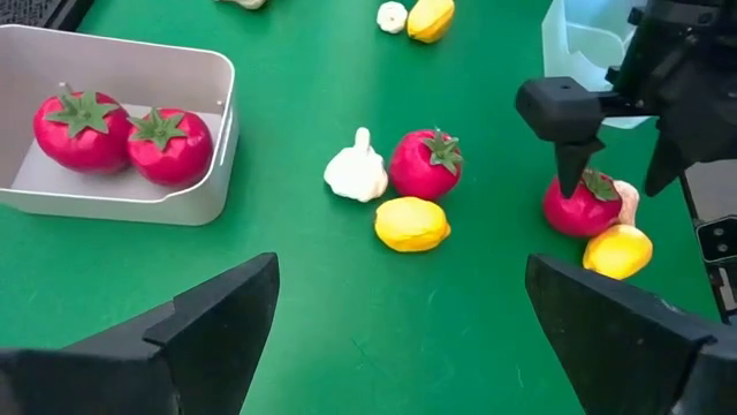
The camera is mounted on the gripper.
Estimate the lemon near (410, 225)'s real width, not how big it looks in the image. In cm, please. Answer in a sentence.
It's about 6.7 centimeters across.

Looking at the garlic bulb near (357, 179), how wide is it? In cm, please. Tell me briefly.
The garlic bulb near (357, 179): about 5.6 centimeters.

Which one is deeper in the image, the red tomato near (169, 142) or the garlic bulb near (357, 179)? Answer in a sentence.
The garlic bulb is more distant.

